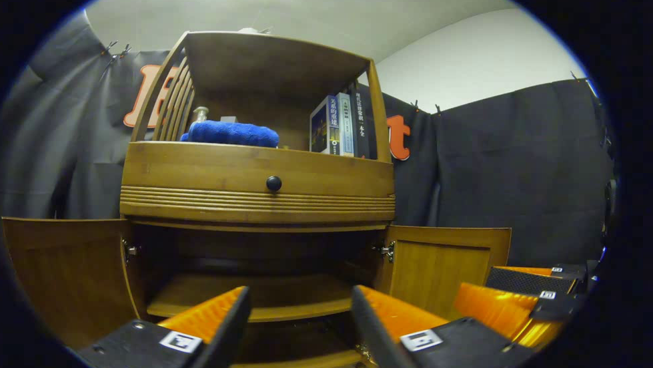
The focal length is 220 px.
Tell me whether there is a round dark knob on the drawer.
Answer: Yes, there is a round dark knob on the drawer.
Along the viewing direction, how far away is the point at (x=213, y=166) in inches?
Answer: It's 12.3 inches away.
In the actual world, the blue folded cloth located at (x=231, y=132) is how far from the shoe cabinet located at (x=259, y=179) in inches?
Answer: Around 4.9 inches.
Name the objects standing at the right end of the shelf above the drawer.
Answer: They are a few upright books.
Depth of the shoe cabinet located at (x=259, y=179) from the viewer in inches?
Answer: About 13.4 inches from the camera.
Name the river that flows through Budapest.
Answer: The Danube
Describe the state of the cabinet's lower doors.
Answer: Wide open
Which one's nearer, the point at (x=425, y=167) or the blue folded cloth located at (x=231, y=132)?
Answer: That would be the blue folded cloth located at (x=231, y=132).
